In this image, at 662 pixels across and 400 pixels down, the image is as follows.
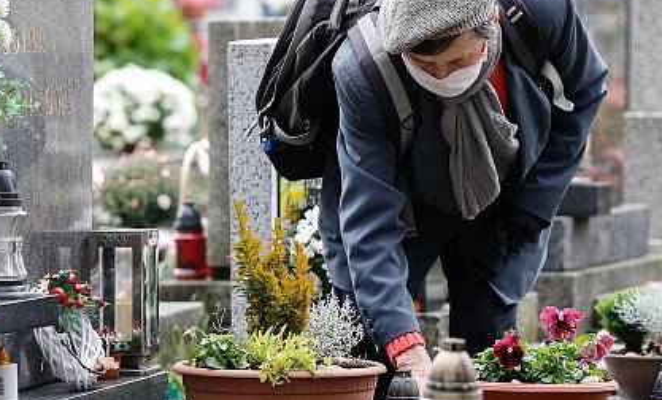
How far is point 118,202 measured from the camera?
19765 mm

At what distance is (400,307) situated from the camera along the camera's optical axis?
11.1m

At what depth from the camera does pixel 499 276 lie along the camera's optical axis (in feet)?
40.4

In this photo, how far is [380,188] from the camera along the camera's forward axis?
11302 mm

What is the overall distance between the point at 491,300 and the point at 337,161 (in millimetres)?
681

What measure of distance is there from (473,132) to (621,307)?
1.76 meters

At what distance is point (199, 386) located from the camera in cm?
1141

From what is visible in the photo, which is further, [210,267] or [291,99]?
[210,267]

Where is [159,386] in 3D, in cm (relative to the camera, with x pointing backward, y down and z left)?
(-1290, 60, 55)

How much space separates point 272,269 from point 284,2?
17.0m

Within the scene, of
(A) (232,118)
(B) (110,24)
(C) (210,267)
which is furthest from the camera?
(B) (110,24)

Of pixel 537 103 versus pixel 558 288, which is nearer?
pixel 537 103

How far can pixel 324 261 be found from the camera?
44.6 feet

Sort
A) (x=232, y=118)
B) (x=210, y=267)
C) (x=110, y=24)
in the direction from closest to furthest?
(x=232, y=118) → (x=210, y=267) → (x=110, y=24)

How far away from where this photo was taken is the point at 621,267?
18.2m

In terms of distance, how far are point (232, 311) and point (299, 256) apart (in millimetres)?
2332

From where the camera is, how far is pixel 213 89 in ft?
58.7

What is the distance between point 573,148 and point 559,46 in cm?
37

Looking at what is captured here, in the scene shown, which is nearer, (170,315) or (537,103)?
(537,103)

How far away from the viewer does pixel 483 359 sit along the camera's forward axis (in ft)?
37.9

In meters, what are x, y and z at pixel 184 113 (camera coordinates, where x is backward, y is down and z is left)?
(-23.24, -0.50, 0.85)

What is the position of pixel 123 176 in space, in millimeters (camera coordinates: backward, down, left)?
(-19892, -115, 1037)

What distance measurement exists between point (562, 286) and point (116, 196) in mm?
3297
